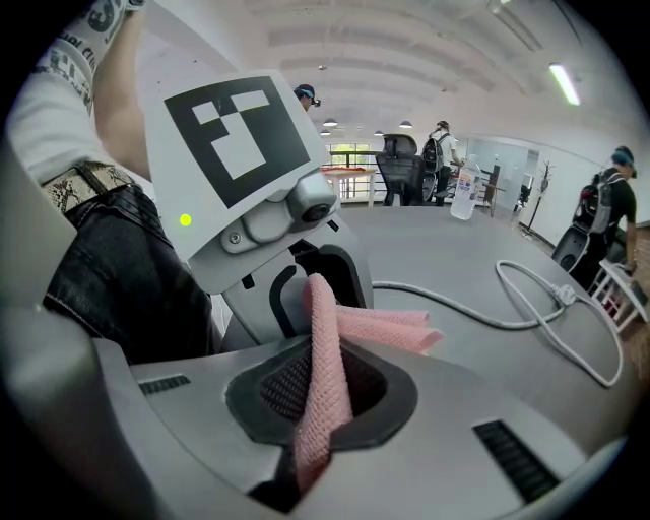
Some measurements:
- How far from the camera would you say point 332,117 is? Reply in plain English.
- Judging by eye, point 332,117 is 3687 mm from the camera.
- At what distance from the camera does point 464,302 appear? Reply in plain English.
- Looking through the camera, point 464,302 is about 162 mm away.
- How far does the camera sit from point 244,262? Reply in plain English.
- Looking through the camera, point 244,262 is about 81 mm away.
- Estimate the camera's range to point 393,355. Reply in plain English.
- Seen from the camera, point 393,355 lies at a depth of 69 mm.
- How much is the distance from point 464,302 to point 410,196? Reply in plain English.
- A string stretched from point 464,302 to point 410,196 would measure 1373 mm.
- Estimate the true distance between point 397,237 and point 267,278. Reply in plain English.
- Between point 397,237 and point 267,278, the distance is 295 mm.
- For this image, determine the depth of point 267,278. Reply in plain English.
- The estimated depth of point 267,278 from the camera is 91 mm.
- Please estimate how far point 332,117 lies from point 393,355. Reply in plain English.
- Measured point to point, point 332,117 and point 393,355 are 5664 mm apart.
